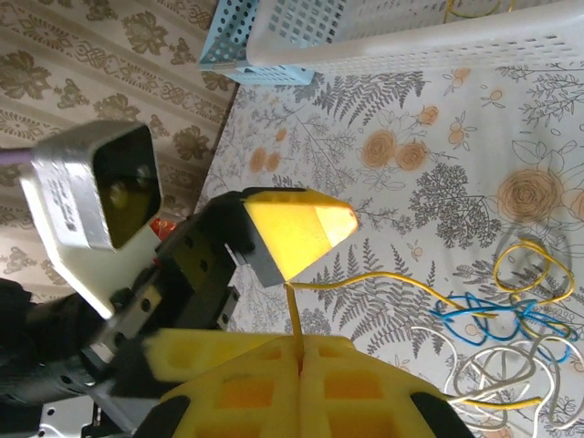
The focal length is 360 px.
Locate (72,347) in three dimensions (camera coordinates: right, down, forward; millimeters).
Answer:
(-97, 56, 153)

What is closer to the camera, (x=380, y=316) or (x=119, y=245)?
(x=119, y=245)

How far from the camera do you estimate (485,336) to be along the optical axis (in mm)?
249

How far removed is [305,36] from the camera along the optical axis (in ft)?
1.357

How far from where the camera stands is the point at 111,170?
0.416ft

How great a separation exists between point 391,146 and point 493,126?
93 millimetres

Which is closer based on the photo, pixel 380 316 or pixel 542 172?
pixel 542 172

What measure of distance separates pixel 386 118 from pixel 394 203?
93mm

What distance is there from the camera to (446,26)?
206 millimetres

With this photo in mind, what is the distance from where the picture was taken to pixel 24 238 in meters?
0.568

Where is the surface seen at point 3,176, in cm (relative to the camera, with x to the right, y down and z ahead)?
(-43.9, -6.4, 53.0)

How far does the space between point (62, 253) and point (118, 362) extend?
0.051 meters

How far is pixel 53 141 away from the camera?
0.120 meters

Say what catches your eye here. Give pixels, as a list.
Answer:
- yellow strand (380, 275)

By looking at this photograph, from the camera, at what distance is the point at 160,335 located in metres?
0.115

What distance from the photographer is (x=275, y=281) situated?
221mm

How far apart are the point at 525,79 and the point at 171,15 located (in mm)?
560

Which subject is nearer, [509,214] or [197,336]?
[197,336]
